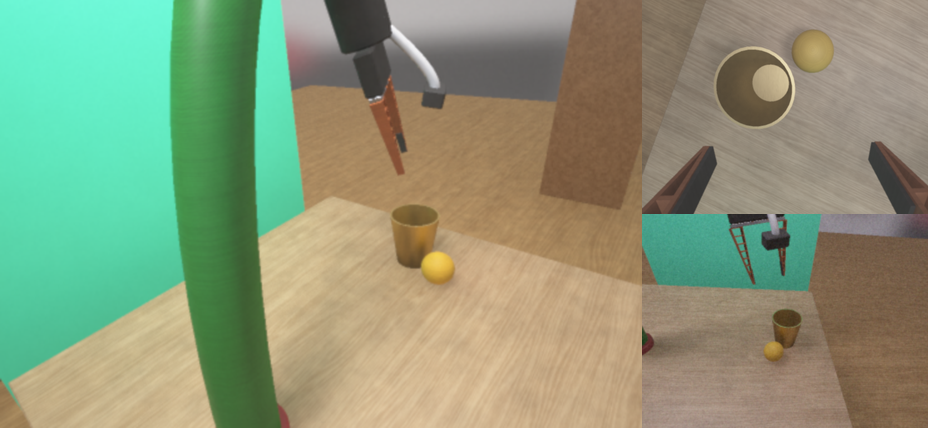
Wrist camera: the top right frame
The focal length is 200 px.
Would the hand remain short of the cup following a 9 cm forward move along its axis? True or false?
true
Check the distance from my fingertips to the ball. Give it in cm. Leave out the unit.
17.3
The cup, left of the hand or right of it?
left
